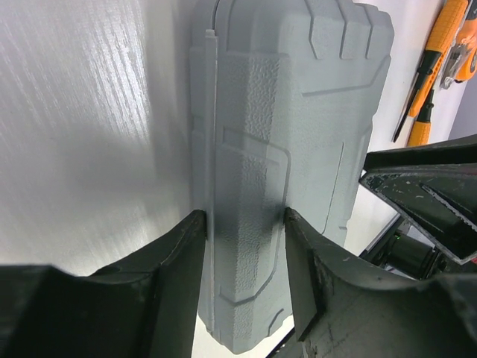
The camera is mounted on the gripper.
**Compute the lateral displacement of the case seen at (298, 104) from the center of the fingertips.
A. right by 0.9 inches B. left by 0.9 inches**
A

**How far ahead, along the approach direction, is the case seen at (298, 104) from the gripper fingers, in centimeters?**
2.2 centimeters

